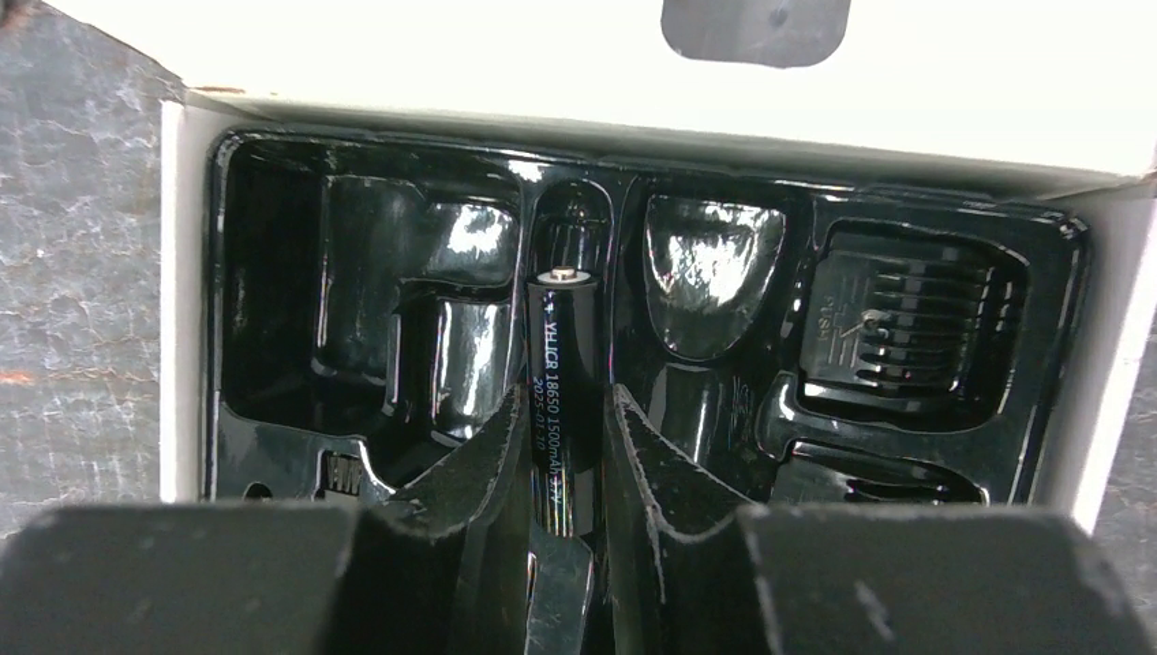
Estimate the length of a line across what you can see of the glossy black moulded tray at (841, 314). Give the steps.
Actual size ≈ 24.9 cm
Edge pixels: (210, 311), (1071, 335)
Apparent size = √((1071 − 210)² + (335 − 311)²) = 861 px
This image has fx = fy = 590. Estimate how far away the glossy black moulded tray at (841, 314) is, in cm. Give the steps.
Depth = focal length × actual size / apparent size = 590 × 24.9 / 861 = 17.1 cm
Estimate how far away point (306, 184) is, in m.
0.210
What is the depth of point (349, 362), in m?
0.231
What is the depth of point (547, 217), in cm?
17.2
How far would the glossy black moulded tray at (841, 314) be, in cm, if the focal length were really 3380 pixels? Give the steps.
Depth = focal length × actual size / apparent size = 3380 × 24.9 / 861 = 97.7 cm
